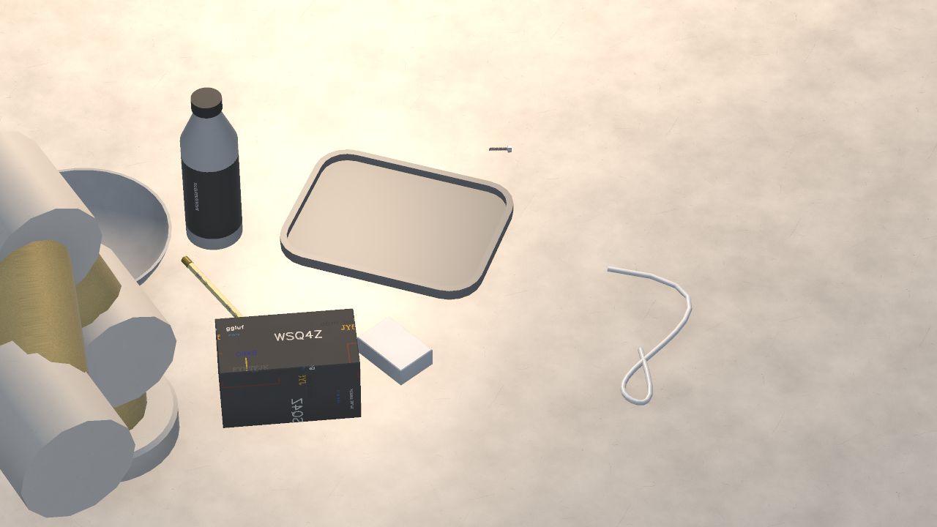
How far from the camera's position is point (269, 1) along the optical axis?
3.67 m

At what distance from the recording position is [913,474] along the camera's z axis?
3.19m

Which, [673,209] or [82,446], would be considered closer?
[82,446]

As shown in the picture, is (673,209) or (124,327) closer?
(124,327)

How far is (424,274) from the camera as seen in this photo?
11.057 feet

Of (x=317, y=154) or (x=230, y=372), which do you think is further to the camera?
(x=317, y=154)

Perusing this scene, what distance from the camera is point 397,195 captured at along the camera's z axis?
3.45 m

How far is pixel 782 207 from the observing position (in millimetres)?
3445

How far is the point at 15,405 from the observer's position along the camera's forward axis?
2.84 metres

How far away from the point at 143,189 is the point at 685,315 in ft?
1.79

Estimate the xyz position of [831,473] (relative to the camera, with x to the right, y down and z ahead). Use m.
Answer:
(0.336, 0.195, 3.191)

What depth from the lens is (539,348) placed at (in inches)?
130.08

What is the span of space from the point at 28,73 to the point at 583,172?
0.59 m

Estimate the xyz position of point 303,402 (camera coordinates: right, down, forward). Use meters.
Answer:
(-0.154, 0.130, 3.214)

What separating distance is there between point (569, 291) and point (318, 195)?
0.28 metres

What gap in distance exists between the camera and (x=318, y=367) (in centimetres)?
318.3

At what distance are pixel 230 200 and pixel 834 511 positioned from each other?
668mm
